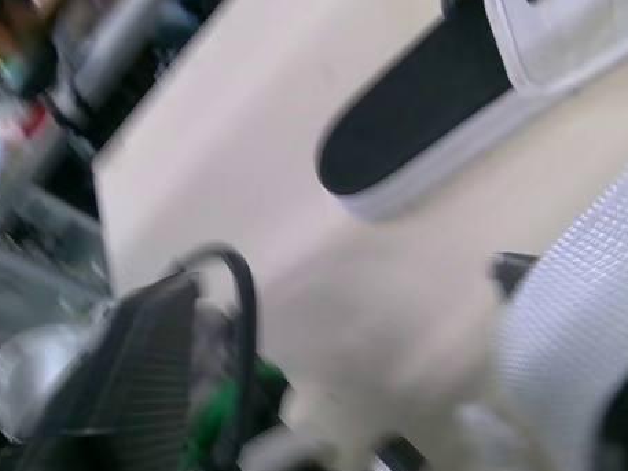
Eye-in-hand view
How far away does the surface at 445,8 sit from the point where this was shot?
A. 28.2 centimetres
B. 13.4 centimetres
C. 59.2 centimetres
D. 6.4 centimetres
A
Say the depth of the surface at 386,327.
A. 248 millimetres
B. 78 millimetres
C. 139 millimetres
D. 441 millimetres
A
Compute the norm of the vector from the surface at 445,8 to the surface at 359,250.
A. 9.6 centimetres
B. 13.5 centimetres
B
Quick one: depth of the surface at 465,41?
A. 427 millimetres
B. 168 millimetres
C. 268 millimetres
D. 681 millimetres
C
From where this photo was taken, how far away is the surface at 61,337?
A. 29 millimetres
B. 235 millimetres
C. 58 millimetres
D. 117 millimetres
B
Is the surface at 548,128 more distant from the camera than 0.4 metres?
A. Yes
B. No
B
